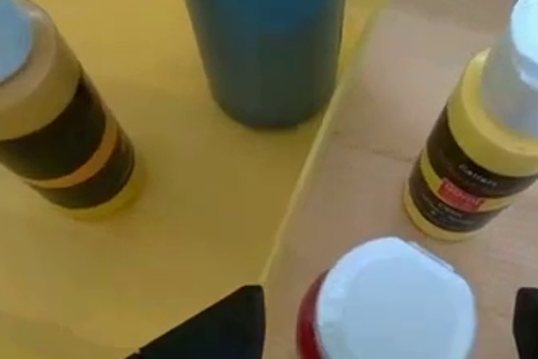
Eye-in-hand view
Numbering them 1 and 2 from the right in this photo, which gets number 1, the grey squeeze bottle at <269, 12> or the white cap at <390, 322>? the white cap
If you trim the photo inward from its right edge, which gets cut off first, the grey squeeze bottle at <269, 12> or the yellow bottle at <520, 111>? the yellow bottle
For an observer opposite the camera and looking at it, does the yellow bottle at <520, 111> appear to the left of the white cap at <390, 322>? yes
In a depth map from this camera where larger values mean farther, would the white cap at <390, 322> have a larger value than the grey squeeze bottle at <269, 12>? no
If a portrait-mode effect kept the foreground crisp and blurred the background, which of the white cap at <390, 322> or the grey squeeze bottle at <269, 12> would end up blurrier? the grey squeeze bottle
